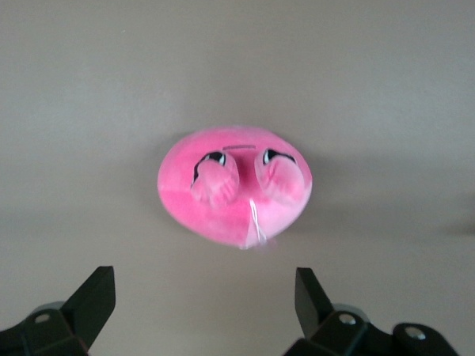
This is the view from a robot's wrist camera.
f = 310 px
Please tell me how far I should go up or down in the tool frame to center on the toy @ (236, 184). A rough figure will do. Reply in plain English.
For the arm to point straight at the toy @ (236, 184), its up/down shift in the gripper's own frame is 4 cm up.
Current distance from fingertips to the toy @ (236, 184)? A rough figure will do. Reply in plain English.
The distance from the fingertips to the toy @ (236, 184) is 13 cm.
